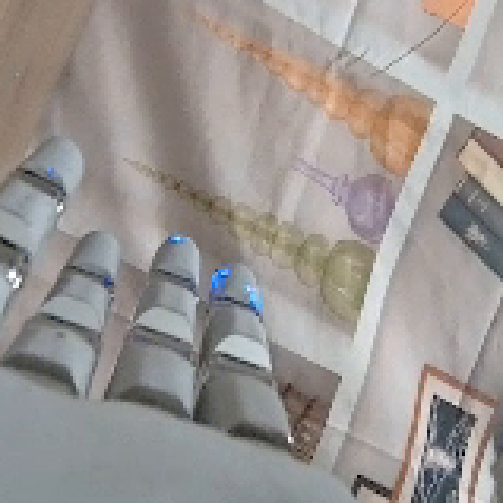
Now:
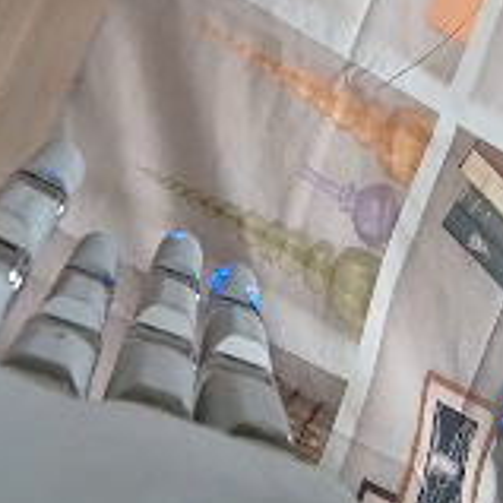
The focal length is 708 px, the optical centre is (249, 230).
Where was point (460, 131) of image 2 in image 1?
[457, 119]
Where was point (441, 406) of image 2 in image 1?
[438, 400]
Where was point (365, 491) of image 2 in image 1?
[359, 487]
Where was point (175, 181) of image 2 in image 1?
[165, 175]
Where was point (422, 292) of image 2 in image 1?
[418, 285]
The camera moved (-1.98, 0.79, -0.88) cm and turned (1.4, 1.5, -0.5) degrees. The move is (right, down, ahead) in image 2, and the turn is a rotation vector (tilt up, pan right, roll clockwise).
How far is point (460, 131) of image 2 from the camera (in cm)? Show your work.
Same point in image 1: (457, 119)
Lens distortion: small, but non-square pixels can throw off triangulation
Depth by eye ≈ 55.7 cm
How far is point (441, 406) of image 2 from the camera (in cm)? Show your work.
Same point in image 1: (438, 400)
Lens distortion: small, but non-square pixels can throw off triangulation
Depth by eye ≈ 55.0 cm
